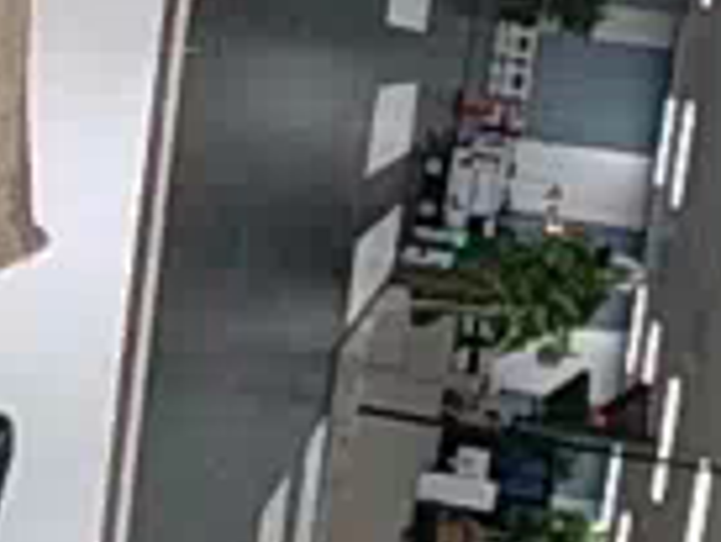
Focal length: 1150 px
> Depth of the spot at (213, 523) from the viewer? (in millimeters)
About 4634 millimeters
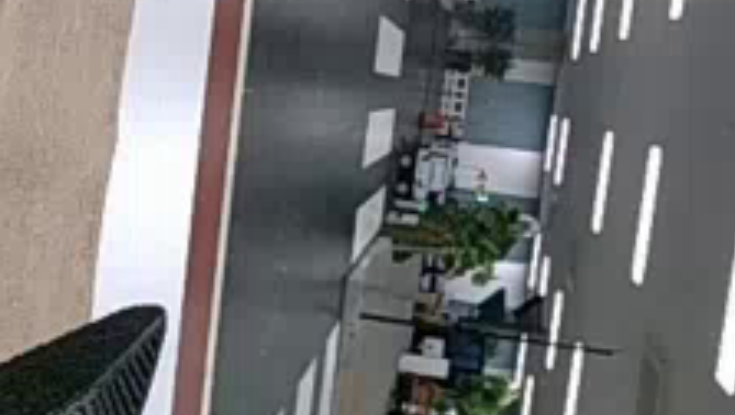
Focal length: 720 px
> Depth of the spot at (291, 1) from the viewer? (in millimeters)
About 3884 millimeters
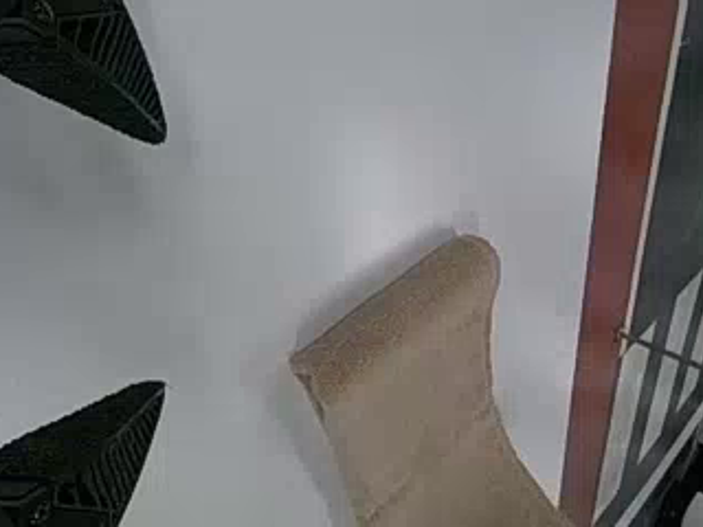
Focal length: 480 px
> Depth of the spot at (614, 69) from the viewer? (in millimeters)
About 2216 millimeters
